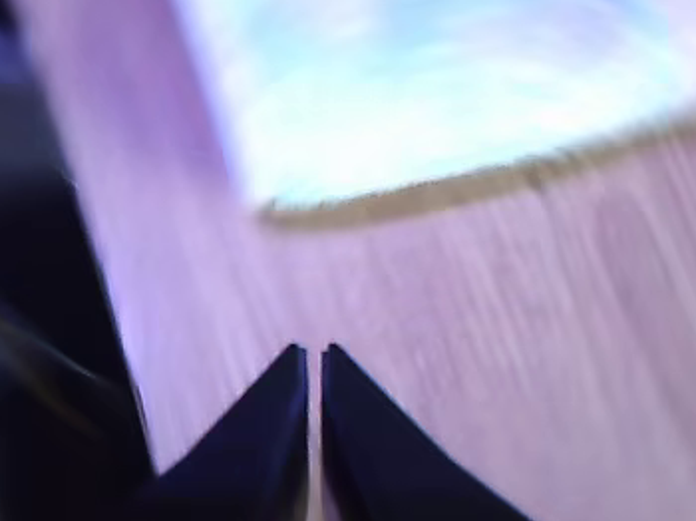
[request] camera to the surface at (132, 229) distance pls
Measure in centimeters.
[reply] 17.2 cm
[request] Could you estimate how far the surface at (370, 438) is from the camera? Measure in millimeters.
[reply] 102 mm
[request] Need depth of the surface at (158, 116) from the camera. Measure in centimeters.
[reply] 17.9 cm
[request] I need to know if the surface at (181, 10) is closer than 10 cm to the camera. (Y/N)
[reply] N
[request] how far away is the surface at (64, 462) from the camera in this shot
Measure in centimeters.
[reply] 16.8 cm
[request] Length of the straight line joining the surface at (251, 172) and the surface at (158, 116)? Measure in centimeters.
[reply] 2.3 cm
